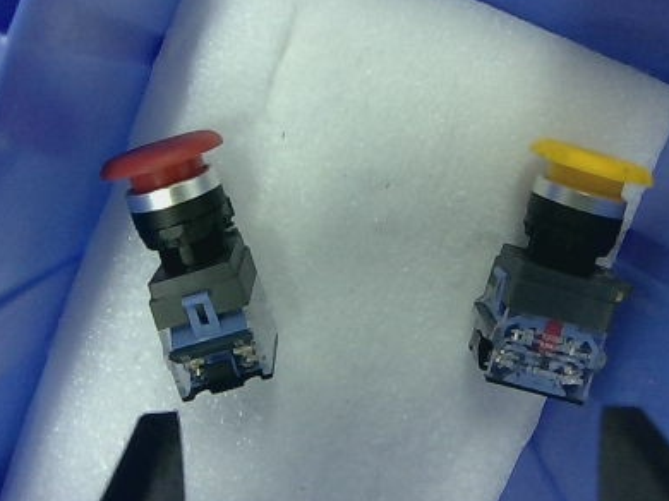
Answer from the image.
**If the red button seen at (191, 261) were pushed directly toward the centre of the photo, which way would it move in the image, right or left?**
right

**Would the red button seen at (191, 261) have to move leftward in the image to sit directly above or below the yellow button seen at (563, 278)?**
no

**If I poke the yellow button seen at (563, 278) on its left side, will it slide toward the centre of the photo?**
no

